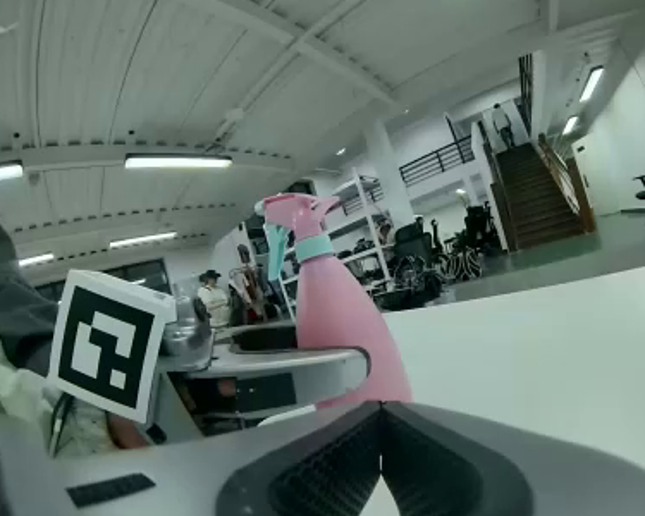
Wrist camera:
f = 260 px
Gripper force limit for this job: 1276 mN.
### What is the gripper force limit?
1276 mN

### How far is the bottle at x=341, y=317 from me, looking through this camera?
About 0.5 feet

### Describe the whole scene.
Dark gripper fingers sit at the bottom edge, with a pink spray bottle with a light teal collar just beyond them and a black-and-white square marker to the left. Behind is a large room with a white beamed ceiling, fluorescent lights, shelving and wheeled equipment. A staircase rises on the right, with a person near its top.

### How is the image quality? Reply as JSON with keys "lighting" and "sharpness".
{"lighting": "indoor, fluorescent ceiling lights", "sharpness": "somewhat soft"}

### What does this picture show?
A gripper's view of a pink spray bottle and a black-and-white square marker in a large indoor workspace with a staircase behind.

